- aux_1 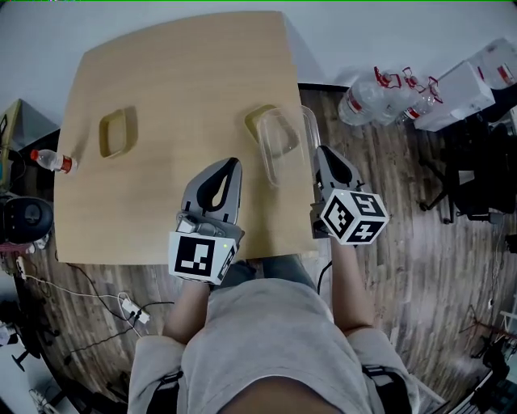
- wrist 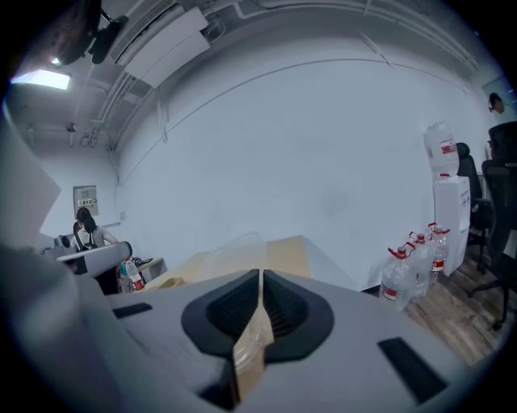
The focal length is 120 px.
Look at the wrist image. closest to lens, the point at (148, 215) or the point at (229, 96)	the point at (229, 96)
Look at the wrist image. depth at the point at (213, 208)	1007 millimetres
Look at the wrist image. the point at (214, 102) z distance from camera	882 millimetres
